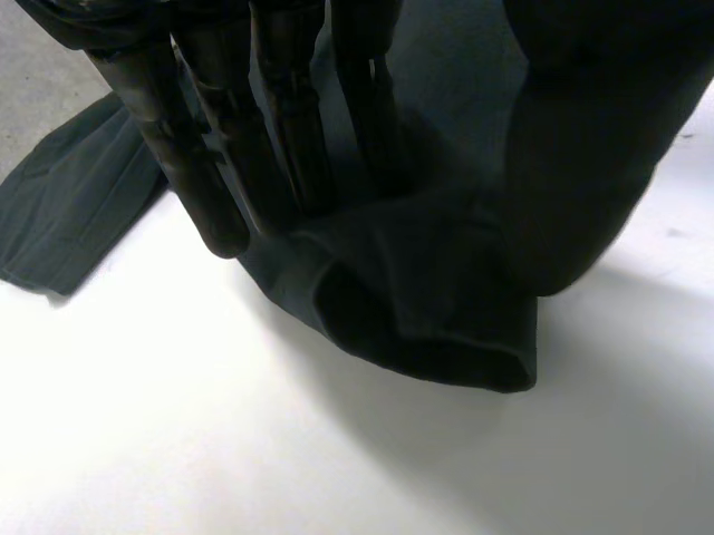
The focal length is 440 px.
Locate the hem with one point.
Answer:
[424, 302]

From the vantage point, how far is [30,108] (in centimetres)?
62.3

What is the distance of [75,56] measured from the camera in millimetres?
636

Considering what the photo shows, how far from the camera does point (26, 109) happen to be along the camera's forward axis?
2.037ft

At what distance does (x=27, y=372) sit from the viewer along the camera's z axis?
23.0 cm

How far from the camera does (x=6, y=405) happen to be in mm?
220
